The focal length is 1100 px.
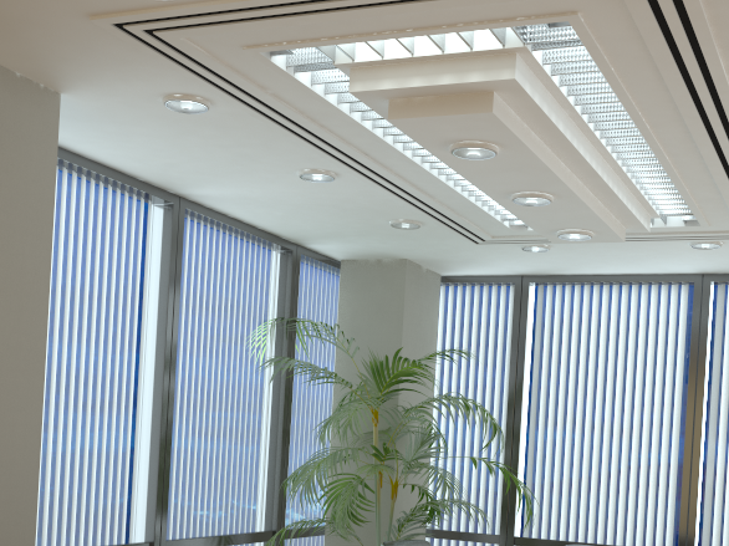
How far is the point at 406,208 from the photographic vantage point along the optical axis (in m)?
7.28

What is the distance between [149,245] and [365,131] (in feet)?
7.44

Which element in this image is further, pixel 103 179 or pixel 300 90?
pixel 103 179

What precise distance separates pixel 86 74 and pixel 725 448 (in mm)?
6018

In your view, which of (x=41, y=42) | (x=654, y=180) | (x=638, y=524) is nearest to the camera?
(x=41, y=42)

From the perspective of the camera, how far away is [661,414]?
29.6ft

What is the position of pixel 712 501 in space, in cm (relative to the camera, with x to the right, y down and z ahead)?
(284, 185, 872)

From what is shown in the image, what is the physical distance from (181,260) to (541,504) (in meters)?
3.95

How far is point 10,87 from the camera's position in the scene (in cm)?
506

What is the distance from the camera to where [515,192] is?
5.87 metres

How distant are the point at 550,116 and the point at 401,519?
4.93 m

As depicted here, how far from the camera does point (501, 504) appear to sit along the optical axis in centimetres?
929

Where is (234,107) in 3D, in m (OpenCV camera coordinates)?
(-0.61, -0.76, 5.39)

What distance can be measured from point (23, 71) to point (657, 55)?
272 centimetres

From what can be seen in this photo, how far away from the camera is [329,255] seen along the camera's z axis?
30.3ft

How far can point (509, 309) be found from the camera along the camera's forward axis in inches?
383

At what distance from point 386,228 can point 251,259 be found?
1.15 m

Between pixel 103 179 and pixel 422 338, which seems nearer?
pixel 103 179

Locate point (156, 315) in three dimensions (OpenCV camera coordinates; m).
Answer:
(-1.35, 0.28, 7.22)

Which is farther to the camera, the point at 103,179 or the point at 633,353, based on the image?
the point at 633,353

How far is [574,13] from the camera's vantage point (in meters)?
4.02

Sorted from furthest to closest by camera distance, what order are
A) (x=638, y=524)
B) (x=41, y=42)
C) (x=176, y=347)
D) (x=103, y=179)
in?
(x=638, y=524), (x=176, y=347), (x=103, y=179), (x=41, y=42)

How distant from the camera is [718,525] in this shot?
8618mm
